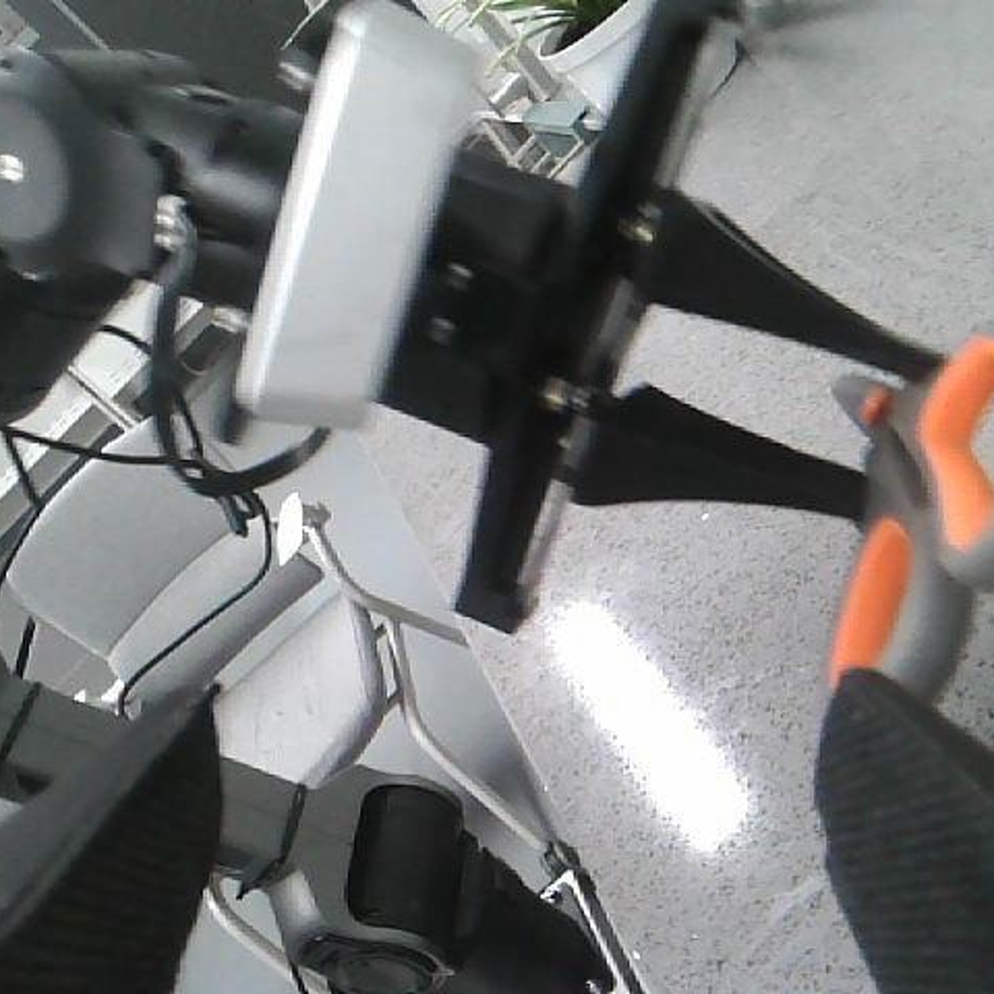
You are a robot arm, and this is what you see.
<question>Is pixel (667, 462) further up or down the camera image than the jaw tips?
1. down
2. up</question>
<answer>2. up</answer>
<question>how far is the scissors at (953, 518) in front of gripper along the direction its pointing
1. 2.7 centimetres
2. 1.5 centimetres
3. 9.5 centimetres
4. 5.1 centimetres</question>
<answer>4. 5.1 centimetres</answer>
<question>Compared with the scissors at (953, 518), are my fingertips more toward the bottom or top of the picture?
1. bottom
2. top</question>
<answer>1. bottom</answer>
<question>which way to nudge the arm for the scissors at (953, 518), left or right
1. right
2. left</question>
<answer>1. right</answer>
